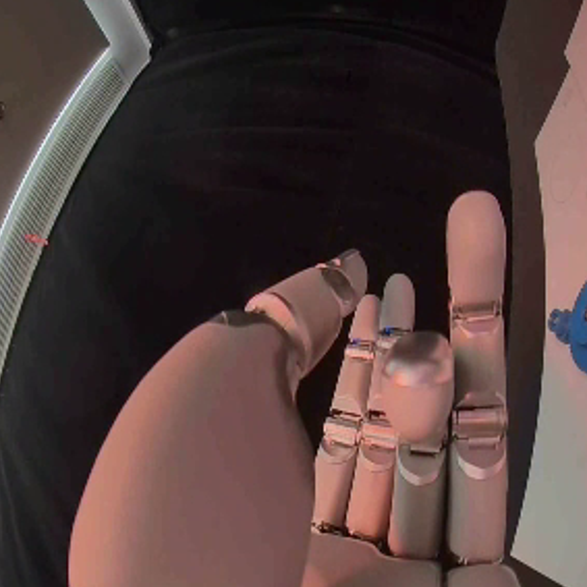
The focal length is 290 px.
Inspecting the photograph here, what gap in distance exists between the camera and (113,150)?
0.974 metres

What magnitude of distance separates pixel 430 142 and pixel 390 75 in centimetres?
24.3

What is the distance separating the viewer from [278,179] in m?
0.694

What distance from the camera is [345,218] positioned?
613mm

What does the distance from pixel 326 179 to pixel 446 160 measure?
305 millimetres

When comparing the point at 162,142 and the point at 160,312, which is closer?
the point at 160,312

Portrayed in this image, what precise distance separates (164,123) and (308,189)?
0.631 meters

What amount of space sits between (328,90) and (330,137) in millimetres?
173

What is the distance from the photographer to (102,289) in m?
0.745

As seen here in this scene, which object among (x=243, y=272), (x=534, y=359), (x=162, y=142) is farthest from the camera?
(x=162, y=142)

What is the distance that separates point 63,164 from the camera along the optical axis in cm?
97.0

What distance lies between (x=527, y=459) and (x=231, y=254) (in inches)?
24.48

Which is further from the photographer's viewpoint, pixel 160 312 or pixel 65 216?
pixel 65 216

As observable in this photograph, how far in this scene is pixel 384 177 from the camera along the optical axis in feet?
2.063

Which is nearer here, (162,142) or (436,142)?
(436,142)

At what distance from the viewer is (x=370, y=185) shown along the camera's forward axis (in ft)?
2.068

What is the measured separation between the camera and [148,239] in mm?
748

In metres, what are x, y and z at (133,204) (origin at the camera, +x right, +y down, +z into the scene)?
(-0.501, -0.247, 0.818)

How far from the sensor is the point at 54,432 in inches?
25.17

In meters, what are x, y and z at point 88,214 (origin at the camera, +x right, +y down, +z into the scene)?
(-0.747, -0.269, 0.887)

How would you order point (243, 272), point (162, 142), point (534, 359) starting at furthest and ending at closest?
point (162, 142), point (243, 272), point (534, 359)

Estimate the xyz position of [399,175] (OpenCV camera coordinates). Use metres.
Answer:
(0.241, -0.227, 0.625)

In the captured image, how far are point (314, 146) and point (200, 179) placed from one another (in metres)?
0.319
